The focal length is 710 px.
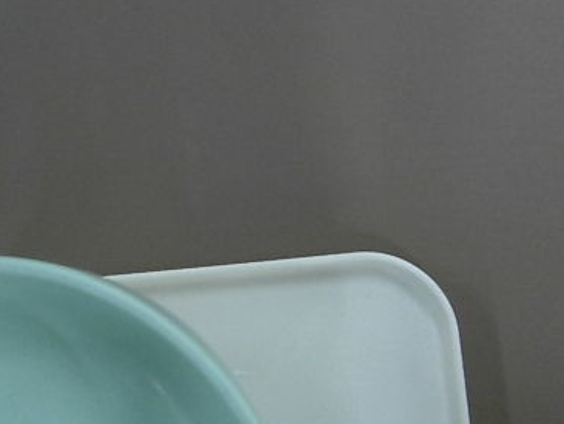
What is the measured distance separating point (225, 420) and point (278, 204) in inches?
4.30

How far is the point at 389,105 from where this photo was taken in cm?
29.8

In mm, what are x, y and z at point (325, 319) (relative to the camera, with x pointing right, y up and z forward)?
(18, -45, 304)

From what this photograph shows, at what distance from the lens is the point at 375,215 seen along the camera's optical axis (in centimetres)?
30.0

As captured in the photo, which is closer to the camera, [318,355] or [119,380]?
[119,380]

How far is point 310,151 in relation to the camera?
30.3cm

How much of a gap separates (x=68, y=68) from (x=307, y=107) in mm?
111

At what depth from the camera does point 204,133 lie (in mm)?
310

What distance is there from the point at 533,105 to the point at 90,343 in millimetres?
194

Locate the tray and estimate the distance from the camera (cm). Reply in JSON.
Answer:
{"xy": [353, 386], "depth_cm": 30.4}

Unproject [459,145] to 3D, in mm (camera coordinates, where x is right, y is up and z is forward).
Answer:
(72, 27, 294)

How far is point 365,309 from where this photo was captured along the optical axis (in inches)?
11.86

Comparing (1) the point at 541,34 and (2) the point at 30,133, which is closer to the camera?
(1) the point at 541,34

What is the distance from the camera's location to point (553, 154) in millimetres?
289

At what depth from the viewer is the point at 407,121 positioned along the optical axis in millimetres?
297

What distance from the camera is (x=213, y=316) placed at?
0.31 m

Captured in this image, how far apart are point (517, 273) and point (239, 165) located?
121 millimetres
